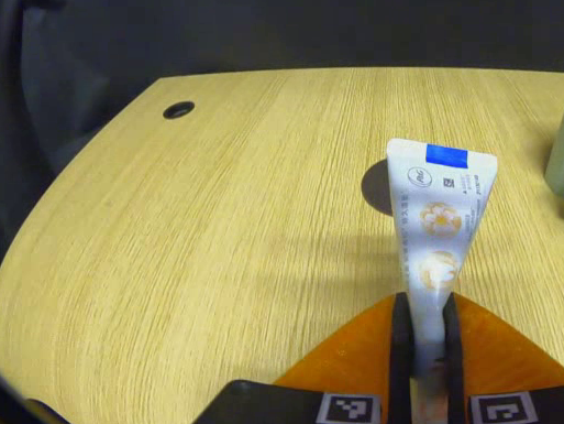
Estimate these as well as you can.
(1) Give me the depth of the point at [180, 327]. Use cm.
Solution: Approx. 31.7 centimetres
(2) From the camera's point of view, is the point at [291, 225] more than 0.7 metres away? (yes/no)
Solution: No
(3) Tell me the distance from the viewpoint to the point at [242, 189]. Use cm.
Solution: Approx. 43.1 centimetres
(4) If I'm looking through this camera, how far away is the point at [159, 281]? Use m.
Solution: Approx. 0.361 metres
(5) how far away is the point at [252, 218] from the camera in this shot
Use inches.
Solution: Approx. 15.5 inches
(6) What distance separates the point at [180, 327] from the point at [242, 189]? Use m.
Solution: Approx. 0.200 metres
